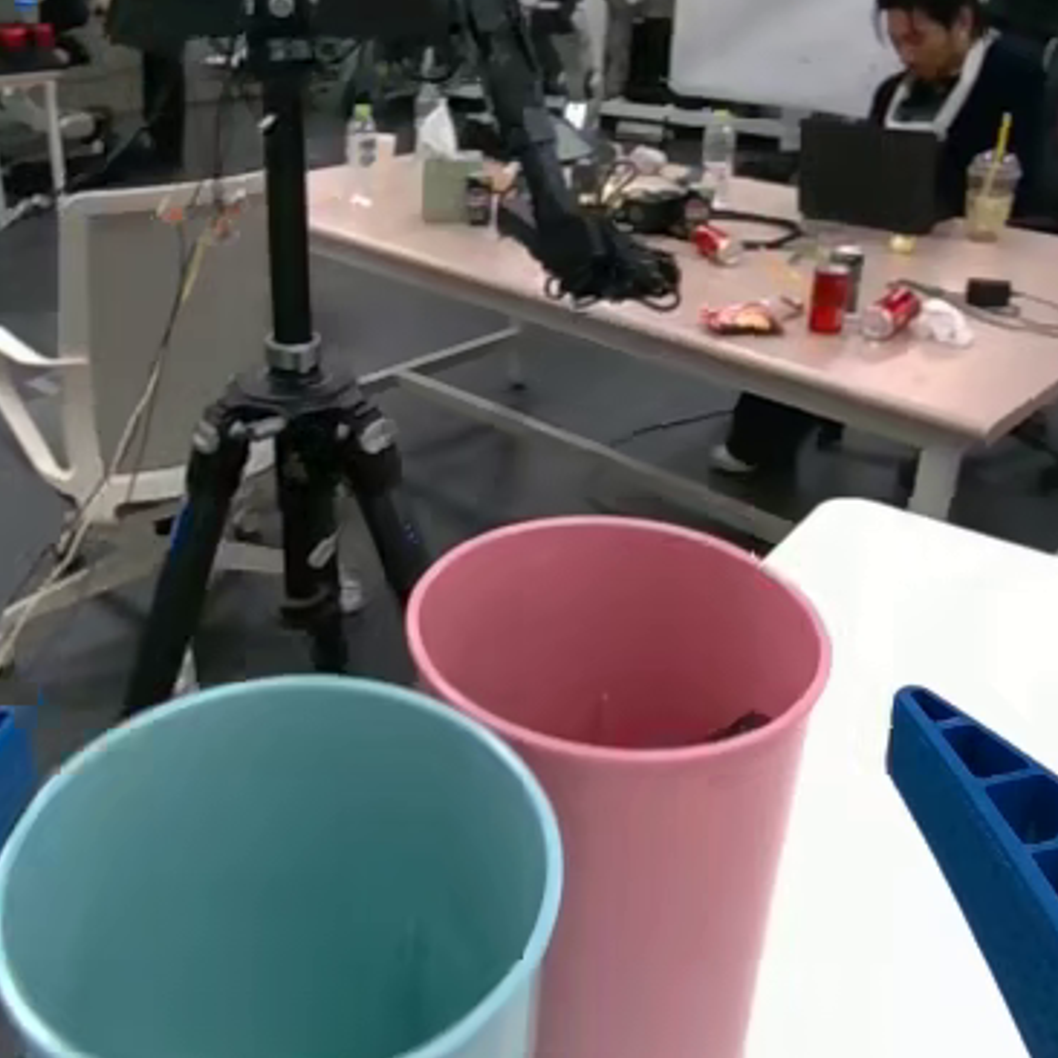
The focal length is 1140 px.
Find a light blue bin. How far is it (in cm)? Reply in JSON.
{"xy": [261, 1004], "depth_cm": 44.3}
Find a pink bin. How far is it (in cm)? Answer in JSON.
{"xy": [620, 672], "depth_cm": 53.5}
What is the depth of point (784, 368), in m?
1.594
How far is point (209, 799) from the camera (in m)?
0.406
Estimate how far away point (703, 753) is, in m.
0.376
